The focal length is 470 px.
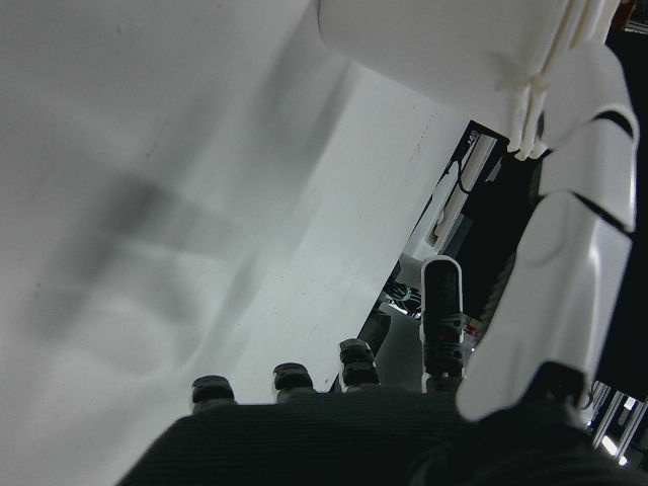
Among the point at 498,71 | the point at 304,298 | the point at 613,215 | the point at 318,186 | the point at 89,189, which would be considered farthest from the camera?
the point at 304,298

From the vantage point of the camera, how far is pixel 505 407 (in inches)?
3.05

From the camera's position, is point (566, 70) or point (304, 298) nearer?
point (566, 70)

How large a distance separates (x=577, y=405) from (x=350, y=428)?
0.124 ft

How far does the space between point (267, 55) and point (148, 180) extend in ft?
0.248

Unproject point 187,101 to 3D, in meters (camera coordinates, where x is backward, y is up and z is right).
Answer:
(-0.174, 0.054, -0.051)

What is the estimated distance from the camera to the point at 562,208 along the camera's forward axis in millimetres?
83

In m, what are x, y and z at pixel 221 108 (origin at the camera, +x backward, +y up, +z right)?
(-0.192, 0.056, -0.042)

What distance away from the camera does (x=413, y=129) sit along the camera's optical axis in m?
0.413

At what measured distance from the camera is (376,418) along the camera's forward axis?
0.086m

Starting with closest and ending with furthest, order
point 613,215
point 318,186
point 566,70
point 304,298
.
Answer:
point 613,215
point 566,70
point 318,186
point 304,298

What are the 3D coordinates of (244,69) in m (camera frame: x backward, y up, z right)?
(-0.193, 0.073, -0.033)

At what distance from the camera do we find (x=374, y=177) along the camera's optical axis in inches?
15.03

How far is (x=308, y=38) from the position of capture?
221 mm

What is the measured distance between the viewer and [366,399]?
9.1cm

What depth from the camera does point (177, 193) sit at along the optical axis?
192mm

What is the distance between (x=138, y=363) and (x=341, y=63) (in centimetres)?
18.7

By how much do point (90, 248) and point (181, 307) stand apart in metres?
0.070

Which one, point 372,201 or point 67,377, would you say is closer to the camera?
point 67,377

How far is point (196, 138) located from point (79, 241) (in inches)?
2.33

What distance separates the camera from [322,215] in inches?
12.86

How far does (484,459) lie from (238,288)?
0.211 m

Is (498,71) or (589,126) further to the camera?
(498,71)
